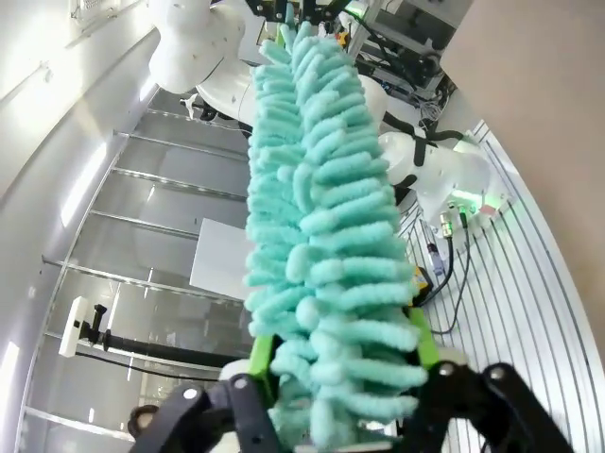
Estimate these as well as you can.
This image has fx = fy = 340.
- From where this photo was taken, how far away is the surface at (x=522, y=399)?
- Approximately 78 millimetres.
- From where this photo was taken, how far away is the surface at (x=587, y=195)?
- Approximately 303 millimetres.
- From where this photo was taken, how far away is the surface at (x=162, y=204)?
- Approximately 2834 millimetres.
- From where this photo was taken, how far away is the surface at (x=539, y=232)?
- Approximately 450 millimetres.
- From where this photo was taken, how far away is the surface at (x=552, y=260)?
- Approximately 416 millimetres.
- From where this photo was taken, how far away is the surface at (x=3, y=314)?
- Approximately 1541 millimetres.
